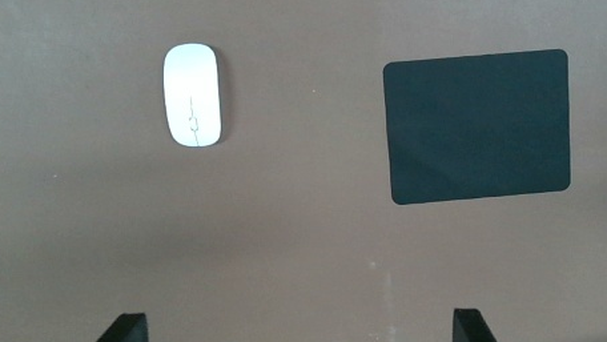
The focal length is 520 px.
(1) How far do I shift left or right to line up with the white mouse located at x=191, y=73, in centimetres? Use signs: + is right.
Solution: -14.6
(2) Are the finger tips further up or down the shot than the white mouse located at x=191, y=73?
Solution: down
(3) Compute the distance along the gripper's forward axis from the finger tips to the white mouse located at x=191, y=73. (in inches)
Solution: 15.8
